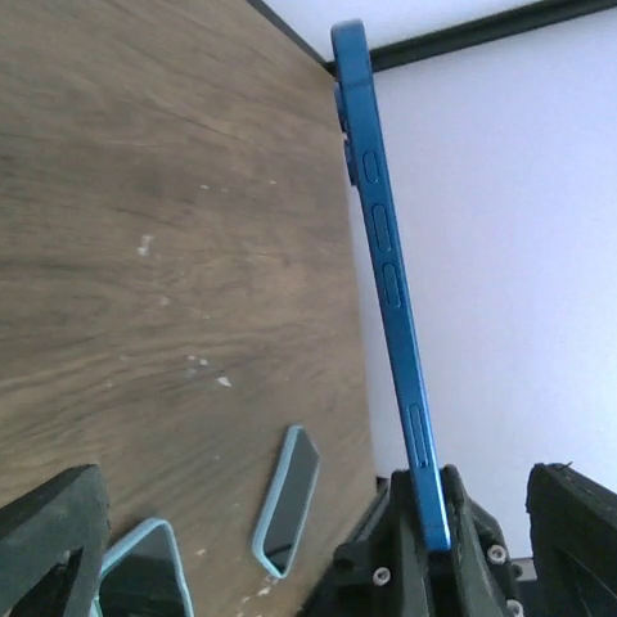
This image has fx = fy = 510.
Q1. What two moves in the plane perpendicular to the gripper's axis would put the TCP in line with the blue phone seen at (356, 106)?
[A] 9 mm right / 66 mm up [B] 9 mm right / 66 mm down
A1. A

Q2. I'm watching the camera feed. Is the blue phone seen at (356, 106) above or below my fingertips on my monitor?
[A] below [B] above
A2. B

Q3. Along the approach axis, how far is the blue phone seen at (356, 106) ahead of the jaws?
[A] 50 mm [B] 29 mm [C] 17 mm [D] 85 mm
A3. A

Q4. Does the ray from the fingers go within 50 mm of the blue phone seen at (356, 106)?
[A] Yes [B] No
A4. B

